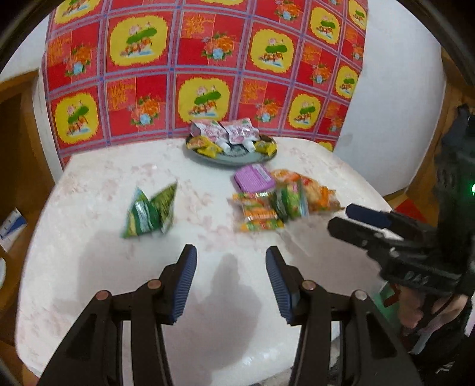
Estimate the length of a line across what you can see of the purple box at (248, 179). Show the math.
Physical size ≈ 5.1 cm
Opposite edges: (235, 182), (271, 175)
Size in the image = √((271 − 235)² + (182 − 175)²) = 37 px
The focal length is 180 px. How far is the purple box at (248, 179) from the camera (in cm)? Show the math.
Depth = focal length × physical size / size in the image = 180 × 5.1 / 37 = 24.8 cm
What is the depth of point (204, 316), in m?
0.13
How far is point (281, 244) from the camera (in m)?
0.19
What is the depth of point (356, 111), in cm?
50.0
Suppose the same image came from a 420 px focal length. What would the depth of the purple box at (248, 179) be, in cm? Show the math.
Depth = focal length × physical size / size in the image = 420 × 5.1 / 37 = 57.9 cm
